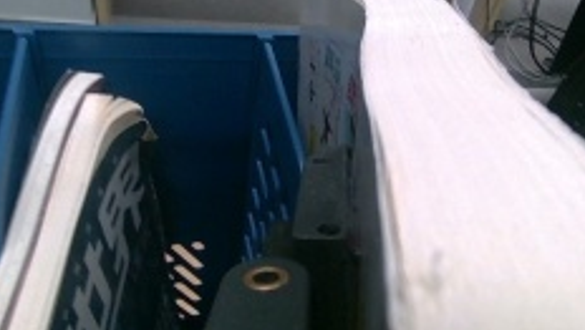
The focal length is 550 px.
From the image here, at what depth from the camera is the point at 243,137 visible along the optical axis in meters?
0.25

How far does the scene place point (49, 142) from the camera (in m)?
0.17

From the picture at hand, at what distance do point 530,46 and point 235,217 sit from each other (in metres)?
1.91

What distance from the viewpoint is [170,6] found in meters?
1.75

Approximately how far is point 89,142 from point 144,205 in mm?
55

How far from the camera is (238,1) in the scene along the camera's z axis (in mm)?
1832

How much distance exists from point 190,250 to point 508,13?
2009 millimetres

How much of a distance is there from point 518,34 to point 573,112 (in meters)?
0.49

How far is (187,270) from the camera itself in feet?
1.05

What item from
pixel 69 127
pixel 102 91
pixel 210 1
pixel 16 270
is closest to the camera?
pixel 16 270

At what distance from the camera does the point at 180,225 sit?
0.942ft

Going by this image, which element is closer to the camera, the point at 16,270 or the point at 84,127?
the point at 16,270

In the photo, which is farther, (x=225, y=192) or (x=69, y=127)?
(x=225, y=192)

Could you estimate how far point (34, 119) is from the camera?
19.2 centimetres

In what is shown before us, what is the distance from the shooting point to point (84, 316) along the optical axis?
16.3 cm

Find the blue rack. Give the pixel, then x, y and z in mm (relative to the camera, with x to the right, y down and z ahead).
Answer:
(187,86), at (-41, -31, 223)

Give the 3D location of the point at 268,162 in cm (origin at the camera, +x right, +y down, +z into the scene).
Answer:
(-0.9, -0.1, 21.5)

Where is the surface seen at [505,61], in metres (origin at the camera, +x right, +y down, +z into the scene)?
(0.763, -0.370, 1.885)
